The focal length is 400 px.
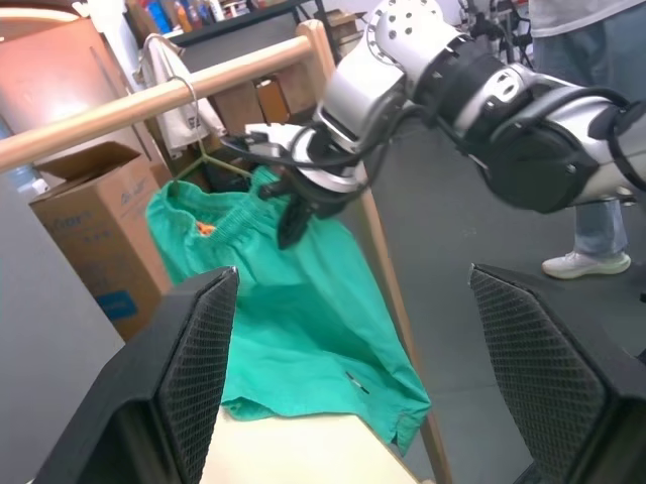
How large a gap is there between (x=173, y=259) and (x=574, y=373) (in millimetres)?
417

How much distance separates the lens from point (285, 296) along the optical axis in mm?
428

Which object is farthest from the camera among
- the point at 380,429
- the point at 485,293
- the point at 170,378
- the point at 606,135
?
the point at 380,429

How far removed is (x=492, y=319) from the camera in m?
0.097

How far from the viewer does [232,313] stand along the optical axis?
104 mm

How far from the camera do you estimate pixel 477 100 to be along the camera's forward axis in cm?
29.3

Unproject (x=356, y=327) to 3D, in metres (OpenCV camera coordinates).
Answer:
(0.031, 0.087, 0.416)

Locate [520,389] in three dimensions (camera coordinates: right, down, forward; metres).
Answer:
(0.041, 0.031, 0.084)

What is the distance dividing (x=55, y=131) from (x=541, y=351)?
466mm

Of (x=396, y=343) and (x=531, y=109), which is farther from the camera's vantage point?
(x=396, y=343)

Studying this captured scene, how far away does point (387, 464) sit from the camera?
31.0 centimetres

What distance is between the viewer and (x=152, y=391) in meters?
0.060

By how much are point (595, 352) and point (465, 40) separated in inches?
11.81

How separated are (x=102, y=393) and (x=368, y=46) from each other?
0.323m

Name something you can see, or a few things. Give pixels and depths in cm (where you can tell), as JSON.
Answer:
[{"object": "wooden rail", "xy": [152, 96], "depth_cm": 40.9}, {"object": "thin wire hanger", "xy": [203, 155]}, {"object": "shorts", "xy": [294, 323], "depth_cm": 44.6}]

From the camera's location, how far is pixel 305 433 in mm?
357

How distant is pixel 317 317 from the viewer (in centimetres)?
43.4

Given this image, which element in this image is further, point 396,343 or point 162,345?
point 396,343
